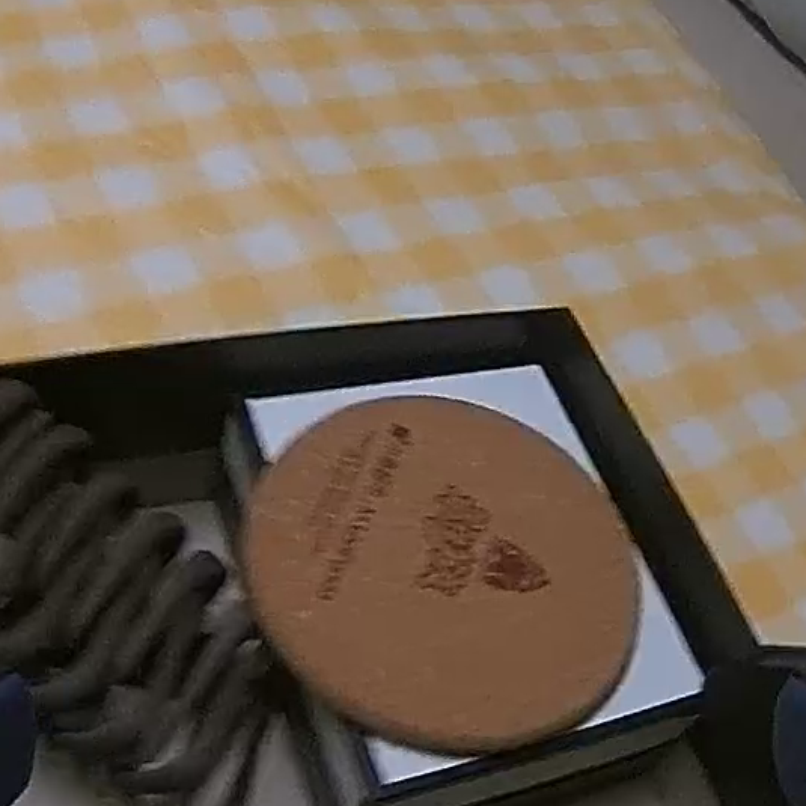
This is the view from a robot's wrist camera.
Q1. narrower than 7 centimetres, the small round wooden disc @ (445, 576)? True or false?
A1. false

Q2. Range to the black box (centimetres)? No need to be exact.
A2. 28 centimetres

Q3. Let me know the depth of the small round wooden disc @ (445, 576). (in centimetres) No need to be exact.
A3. 26 centimetres

